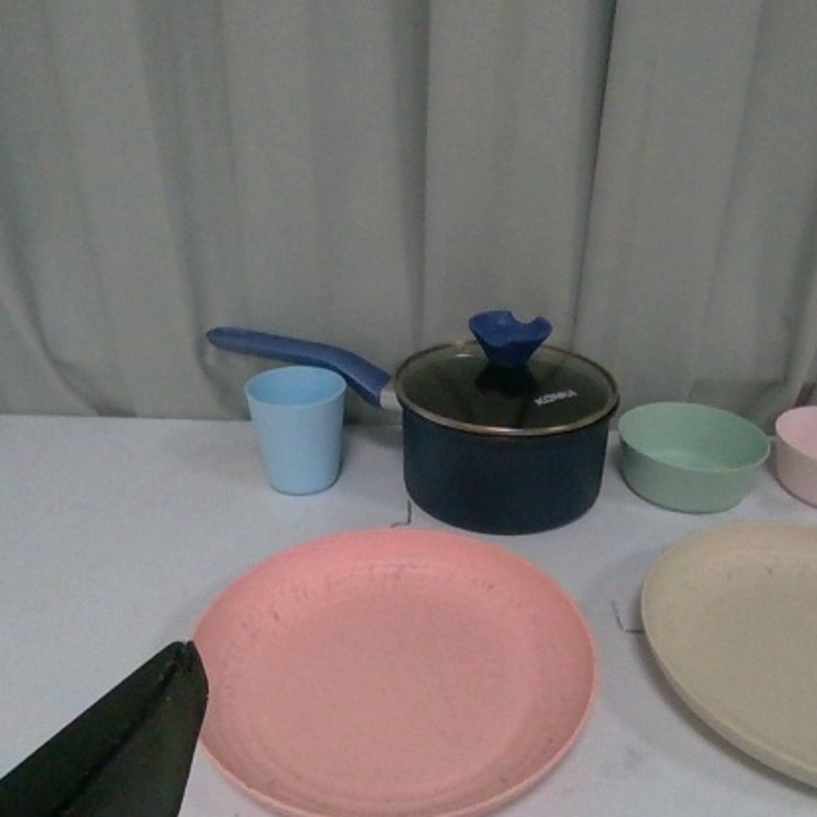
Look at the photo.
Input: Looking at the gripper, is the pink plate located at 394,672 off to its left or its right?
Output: left
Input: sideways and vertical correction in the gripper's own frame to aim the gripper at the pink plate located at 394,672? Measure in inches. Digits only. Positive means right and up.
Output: (-1.3, -10.1)
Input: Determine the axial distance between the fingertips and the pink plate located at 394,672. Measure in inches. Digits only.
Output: 10.5
